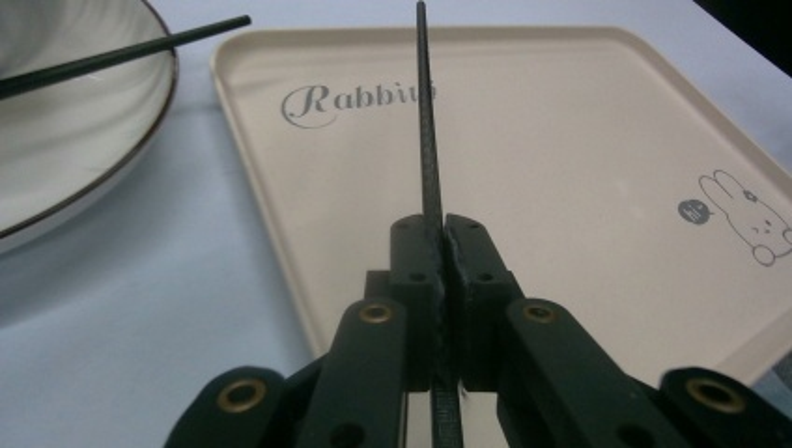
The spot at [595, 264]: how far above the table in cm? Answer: Its height is 0.0 centimetres.
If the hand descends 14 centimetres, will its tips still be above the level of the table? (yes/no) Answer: No
